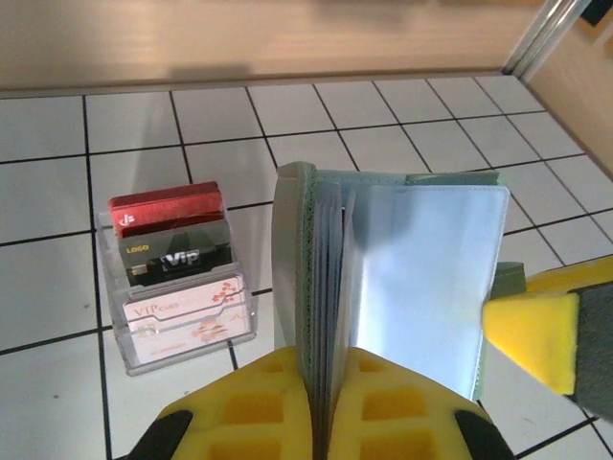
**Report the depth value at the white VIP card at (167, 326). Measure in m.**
0.292 m.

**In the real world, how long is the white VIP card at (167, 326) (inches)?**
It's about 3.5 in long.

